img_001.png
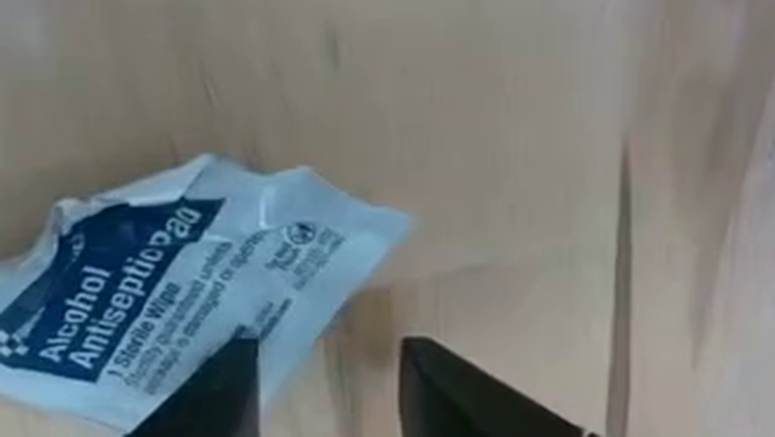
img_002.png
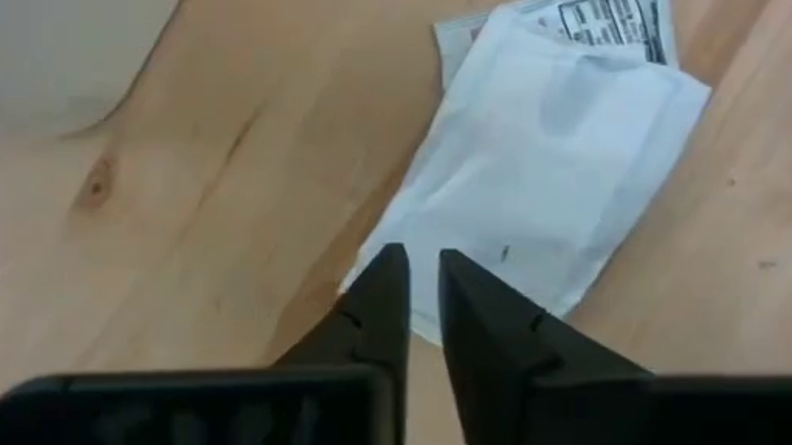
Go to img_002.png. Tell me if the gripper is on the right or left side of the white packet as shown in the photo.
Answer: left
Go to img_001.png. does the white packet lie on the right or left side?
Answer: left
